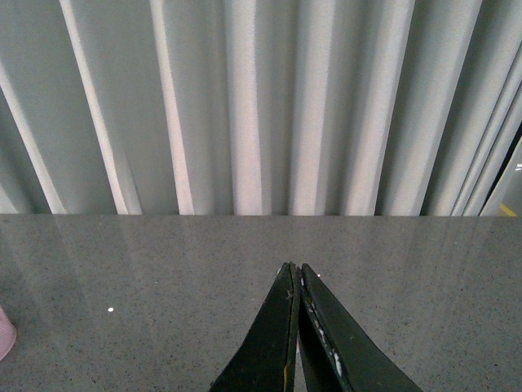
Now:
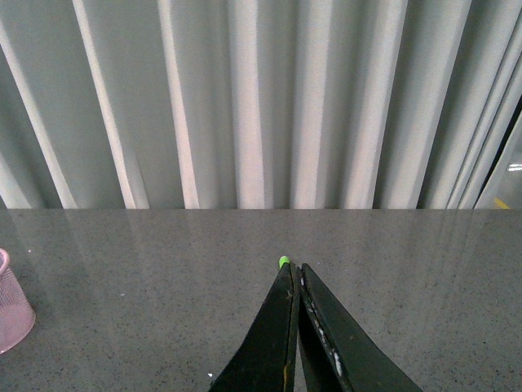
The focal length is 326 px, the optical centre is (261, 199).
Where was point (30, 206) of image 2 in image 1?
[17, 211]
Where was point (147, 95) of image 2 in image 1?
[139, 96]
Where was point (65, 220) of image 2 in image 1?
[53, 227]
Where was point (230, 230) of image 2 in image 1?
[226, 238]
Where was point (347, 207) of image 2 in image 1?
[348, 213]
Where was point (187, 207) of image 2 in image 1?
[181, 212]
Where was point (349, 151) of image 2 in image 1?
[351, 156]
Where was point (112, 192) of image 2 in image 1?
[103, 196]
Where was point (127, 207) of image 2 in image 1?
[119, 212]
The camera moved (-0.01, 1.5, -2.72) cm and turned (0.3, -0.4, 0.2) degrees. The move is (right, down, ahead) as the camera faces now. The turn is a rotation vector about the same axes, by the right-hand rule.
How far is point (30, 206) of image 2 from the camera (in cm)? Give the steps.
In image 1: (17, 211)
Lens distortion: small
With the camera's turn undone = (17, 211) rotated by (-0.3, 0.4, -0.2) degrees = (21, 213)
Shift in x = 21 - 30 = -9 px, too small to triangulate
Depth: about 68.9 cm
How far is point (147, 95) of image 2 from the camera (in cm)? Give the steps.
In image 1: (139, 96)
Lens distortion: small
With the camera's turn undone = (139, 96) rotated by (-0.3, 0.4, -0.2) degrees = (141, 99)
Shift in x = 141 - 147 = -6 px, too small to triangulate
Depth: about 59.3 cm
